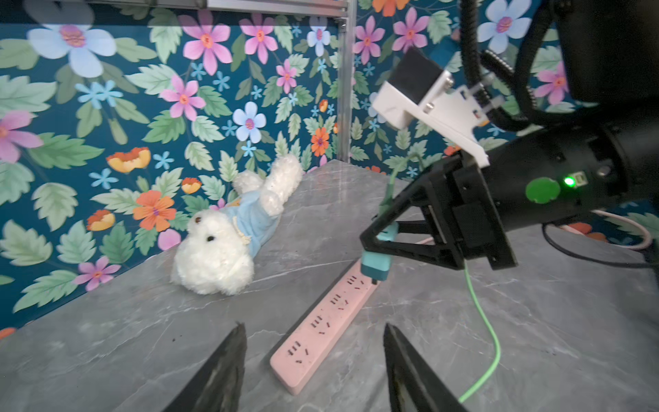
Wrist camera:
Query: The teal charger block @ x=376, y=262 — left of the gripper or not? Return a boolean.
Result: False
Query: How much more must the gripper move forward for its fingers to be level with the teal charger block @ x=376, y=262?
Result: The teal charger block @ x=376, y=262 is 112 mm ahead.
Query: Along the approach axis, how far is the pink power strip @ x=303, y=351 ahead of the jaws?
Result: About 115 mm.
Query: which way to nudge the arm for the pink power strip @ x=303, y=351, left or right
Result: Looks like left.
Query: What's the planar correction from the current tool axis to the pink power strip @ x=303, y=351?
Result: Move the gripper 19 mm left and 187 mm down.
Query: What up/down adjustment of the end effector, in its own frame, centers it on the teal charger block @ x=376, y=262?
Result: It's 56 mm down.
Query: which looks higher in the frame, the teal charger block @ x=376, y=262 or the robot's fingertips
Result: The teal charger block @ x=376, y=262 is higher in the frame.
